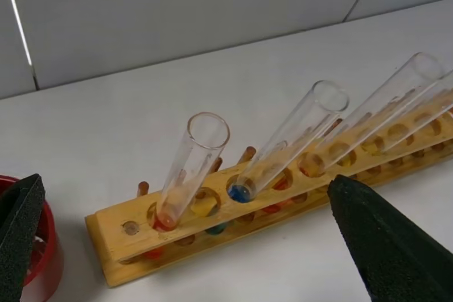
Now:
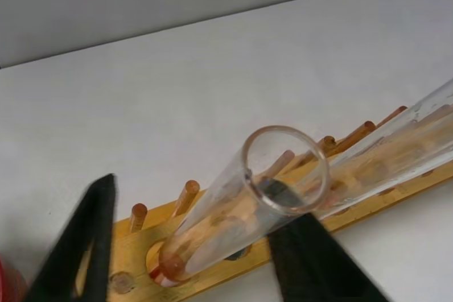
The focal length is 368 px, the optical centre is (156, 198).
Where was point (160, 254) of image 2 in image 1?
[156, 209]
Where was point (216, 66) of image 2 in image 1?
[207, 89]
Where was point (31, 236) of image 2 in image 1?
[62, 214]
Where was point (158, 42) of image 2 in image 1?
[162, 70]
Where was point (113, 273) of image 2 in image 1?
[124, 222]
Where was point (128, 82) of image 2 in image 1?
[138, 100]
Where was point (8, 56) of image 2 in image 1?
[46, 81]
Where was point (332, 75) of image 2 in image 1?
[301, 96]
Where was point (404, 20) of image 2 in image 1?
[363, 53]
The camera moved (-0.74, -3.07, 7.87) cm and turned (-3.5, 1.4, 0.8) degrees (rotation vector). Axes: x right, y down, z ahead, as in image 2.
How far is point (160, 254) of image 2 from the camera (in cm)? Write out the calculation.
Same point in image 1: (156, 209)
Lens distortion: small
Without the rotation = (156, 209) rotated by (3.5, -1.4, -0.8) degrees = (147, 187)
Parallax in y = 187 - 254 = -67 px
Pixels from centre = 187 - 198 = -11 px
Depth = (focal length · move down - pixels from centre · move ahead) / parallax = (368 · (-3.07) - (-11) · 7.87) / (-67) = (-1129.76 - (-86.57)) / (-67) = -1043.19 / (-67) = 15.6 cm
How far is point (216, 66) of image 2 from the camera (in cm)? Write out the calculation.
Same point in image 1: (207, 89)
Lens distortion: small
Without the rotation = (207, 89) rotated by (3.5, -1.4, -0.8) degrees = (197, 64)
Parallax in x = 197 - 216 = -19 px
Pixels from centre = 197 - 156 = 41 px
Depth = (focal length · move right - pixels from centre · move ahead) / parallax = (368 · (-0.74) - 41 · 7.87) / (-19) = (-272.32 - 322.67) / (-19) = -594.99 / (-19) = 31.3 cm
